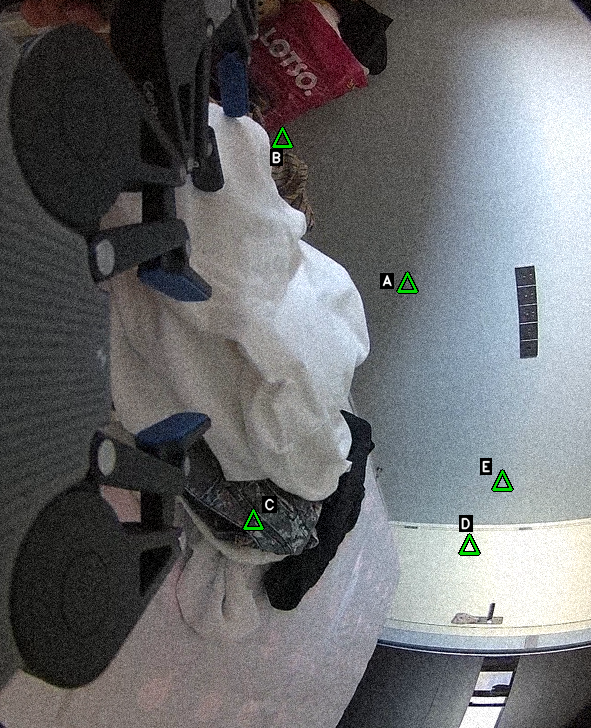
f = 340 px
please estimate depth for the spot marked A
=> About 1.38 m.
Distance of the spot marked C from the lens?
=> About 0.31 m.
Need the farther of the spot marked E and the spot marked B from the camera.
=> The spot marked E.
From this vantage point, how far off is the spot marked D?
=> About 1.96 m.
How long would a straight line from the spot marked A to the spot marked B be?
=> About 0.83 m.
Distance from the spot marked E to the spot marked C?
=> About 2.07 m.
